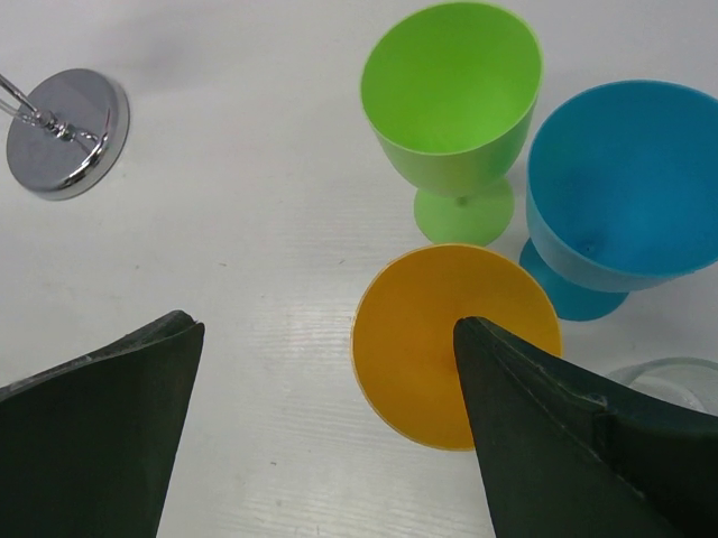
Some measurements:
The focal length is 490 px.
Operator: If I stand where the camera is, which way do I move my hand to go from the blue cup @ (646, 196) to the green cup @ (451, 79), left or right?
Robot: left
Operator: If you scanned the image starting at its left edge, which would you reach last, the blue cup @ (646, 196) or the green cup @ (451, 79)?
Robot: the blue cup
